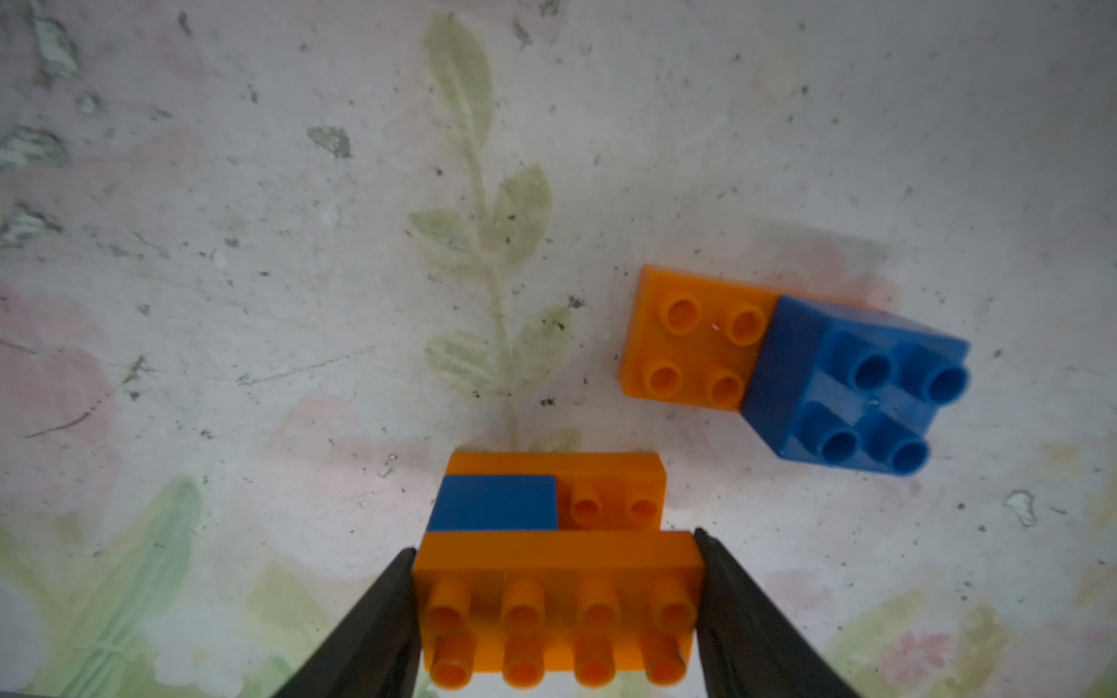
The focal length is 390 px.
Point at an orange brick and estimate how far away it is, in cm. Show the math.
Position in the image: (700, 318)
Edges: (628, 328), (757, 354)
Apparent size = sqrt((757 - 628)^2 + (354 - 328)^2) = 132 px
Actual size ≈ 3.3 cm
Distance = focal length * actual size / apparent size = 390 * 3.3 / 132 = 9.8 cm
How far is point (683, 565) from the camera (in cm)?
8.3
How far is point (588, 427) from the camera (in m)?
0.117
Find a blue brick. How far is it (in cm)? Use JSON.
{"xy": [855, 376], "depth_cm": 8.0}
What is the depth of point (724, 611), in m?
0.076
